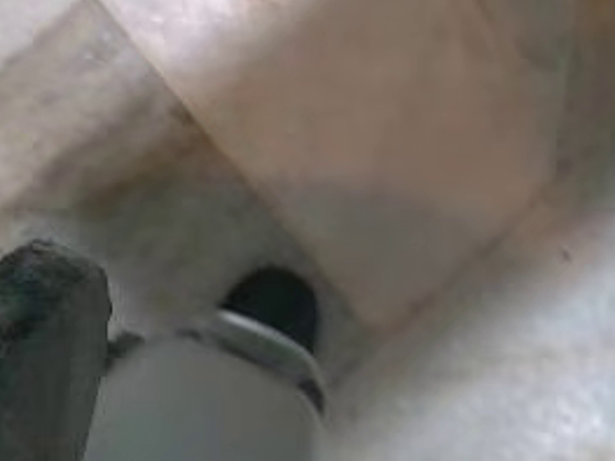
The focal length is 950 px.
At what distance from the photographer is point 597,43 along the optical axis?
0.649 m

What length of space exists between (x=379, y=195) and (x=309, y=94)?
3.28 inches

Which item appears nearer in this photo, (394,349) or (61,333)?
(61,333)

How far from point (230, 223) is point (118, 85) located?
120 mm

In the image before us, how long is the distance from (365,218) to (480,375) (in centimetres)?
13.0

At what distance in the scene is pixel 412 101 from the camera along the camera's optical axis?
644 millimetres

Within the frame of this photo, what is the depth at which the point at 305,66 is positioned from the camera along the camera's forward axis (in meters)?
0.645

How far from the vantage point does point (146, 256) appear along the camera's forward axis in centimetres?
63.5

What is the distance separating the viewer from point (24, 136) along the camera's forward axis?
63.7 cm

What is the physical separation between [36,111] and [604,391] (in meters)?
0.426

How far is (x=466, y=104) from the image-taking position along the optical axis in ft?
2.115

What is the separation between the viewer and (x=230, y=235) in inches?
25.09

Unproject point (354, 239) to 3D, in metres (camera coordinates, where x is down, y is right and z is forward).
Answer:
(0.006, 0.031, 0.638)

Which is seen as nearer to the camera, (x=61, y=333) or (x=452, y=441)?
(x=61, y=333)

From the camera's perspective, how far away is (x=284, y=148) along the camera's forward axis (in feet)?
2.103

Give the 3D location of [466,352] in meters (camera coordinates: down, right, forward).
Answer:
(0.081, 0.106, 0.634)

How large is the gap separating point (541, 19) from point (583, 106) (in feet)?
0.218

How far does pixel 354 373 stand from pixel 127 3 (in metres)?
0.293

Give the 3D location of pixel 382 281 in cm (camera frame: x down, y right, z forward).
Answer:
(3.4, 5.0, 63.7)

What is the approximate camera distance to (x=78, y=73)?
2.106 feet
